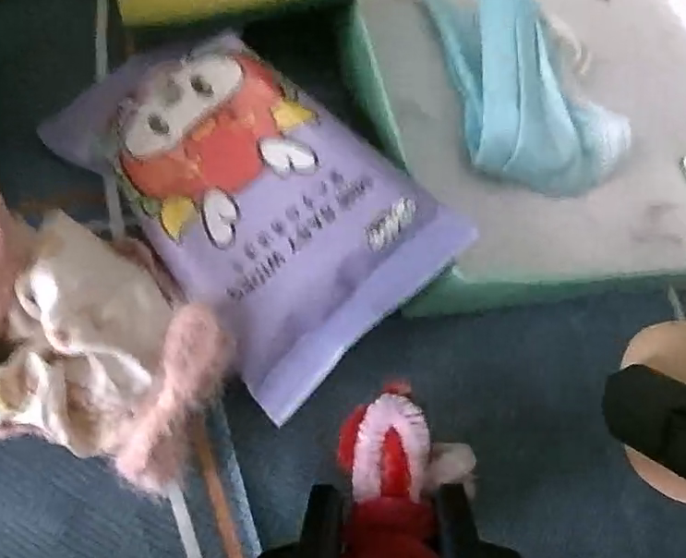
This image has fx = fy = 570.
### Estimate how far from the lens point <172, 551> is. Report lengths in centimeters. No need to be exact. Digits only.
12

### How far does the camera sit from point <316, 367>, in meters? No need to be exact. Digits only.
0.12

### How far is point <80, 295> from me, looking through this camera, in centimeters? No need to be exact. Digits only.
11

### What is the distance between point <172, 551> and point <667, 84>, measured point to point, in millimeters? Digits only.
324

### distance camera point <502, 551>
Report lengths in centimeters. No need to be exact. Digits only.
9

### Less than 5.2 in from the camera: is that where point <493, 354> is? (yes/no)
No.

